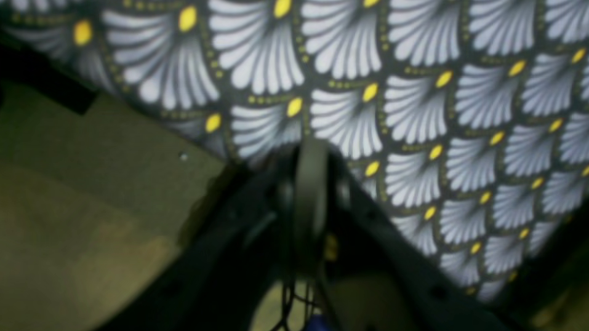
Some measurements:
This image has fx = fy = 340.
Straight-line distance, the fan-scale tablecloth at (456, 83) to the spot at (190, 264): 4.1 in.
A straight line from the spot at (270, 146) to the spot at (59, 20) would be 2.5 in long.
The direct distance between the spot at (170, 47) and the spot at (270, 109) works out to 1.3 in.
The estimated depth of the fan-scale tablecloth at (456, 83) from the camera is 4.6 in.
From where the picture was taken, the spot at (270, 109) is about 4.2 in away.
The 3D distance between the spot at (307, 223) and the spot at (314, 149) comes to 1.0 in.
The depth of the spot at (170, 47) is 3.8 in.
